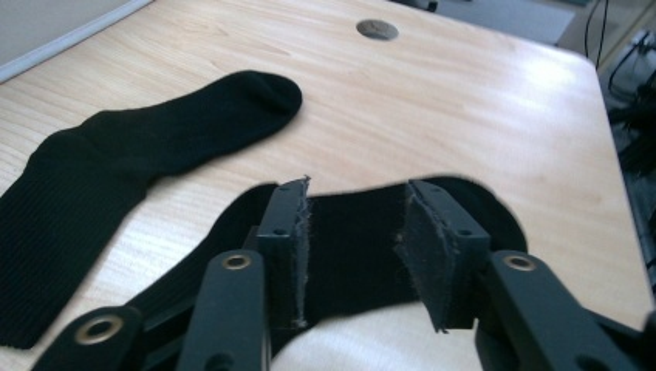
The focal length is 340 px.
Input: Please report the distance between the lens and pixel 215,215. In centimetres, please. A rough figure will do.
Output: Roughly 21 centimetres from the viewpoint.
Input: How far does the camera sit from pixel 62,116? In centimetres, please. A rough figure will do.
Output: 25 centimetres, roughly.
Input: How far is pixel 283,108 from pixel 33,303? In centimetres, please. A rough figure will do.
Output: My estimate is 20 centimetres.
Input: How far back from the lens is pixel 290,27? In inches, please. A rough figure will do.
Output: Somewhere near 15 inches.
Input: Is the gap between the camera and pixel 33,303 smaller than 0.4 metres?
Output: yes
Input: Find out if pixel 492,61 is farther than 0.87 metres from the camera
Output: no
